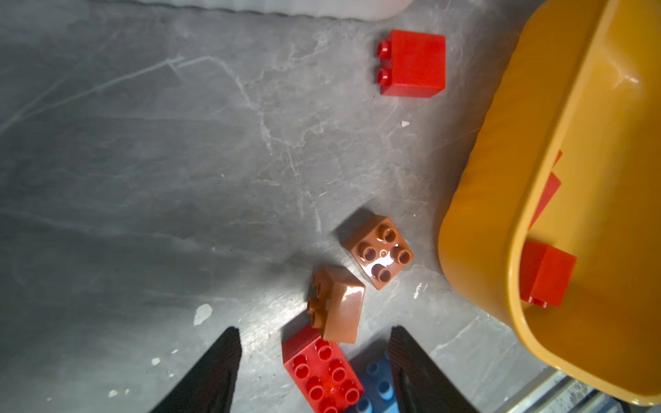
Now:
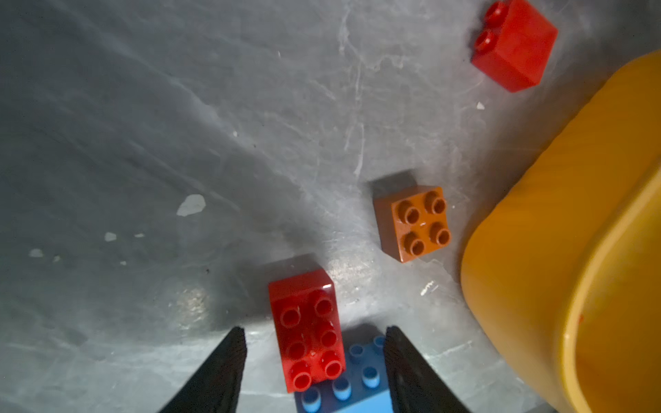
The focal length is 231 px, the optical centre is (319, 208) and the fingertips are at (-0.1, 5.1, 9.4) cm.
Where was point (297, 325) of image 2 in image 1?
[309, 376]
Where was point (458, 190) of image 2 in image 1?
[412, 200]
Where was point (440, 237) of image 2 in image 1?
[401, 258]
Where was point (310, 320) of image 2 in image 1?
[319, 366]
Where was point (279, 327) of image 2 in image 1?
[296, 381]
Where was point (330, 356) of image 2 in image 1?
[348, 384]
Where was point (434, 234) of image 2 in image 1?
[396, 256]
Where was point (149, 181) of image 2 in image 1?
[167, 311]
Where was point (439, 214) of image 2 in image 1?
[392, 242]
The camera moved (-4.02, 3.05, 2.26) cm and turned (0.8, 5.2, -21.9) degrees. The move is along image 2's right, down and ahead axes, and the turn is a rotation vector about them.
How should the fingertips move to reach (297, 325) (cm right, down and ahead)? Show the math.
Match in image 1: (309, 376)
Lens distortion: small, but non-square pixels can throw off triangulation
Estimated depth ~ 11.0 cm
Right of the camera ~ -1.0 cm
Down from the camera ~ 5.2 cm
From the fingertips = (right, down, depth) - fingertips = (-1.0, 5.2, 11.0) - (-0.1, 5.1, 9.4) = (-0.9, 0.1, 1.6) cm
Between the fingers? maybe
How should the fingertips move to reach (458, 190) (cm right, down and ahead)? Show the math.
Match in image 1: (412, 200)
Lens distortion: small
Without the rotation = (412, 200) rotated by (-0.8, -5.2, 21.9) degrees = (385, 234)
Shift in x = 385 - 458 = -73 px
Pixels from centre = 385 - 319 = 66 px
Depth = (focal length * move right - pixels from centre * move ahead) / shift = (231 * (-4.02) - 66 * 2.26) / (-73) = (-928.62 - 149.16) / (-73) = -1077.78 / (-73) = 14.8 cm
Right of the camera = (x - centre x) * depth / focal length = (458 - 319) * 14.8 / 231 = 8.9 cm
Down from the camera = (y - centre y) * depth / focal length = (190 - 208) * 14.8 / 231 = -1.2 cm
From the fingertips = (right, down, depth) - fingertips = (8.9, -1.2, 14.8) - (-0.1, 5.1, 9.4) = (9.0, -6.3, 5.4) cm
Between the fingers? no
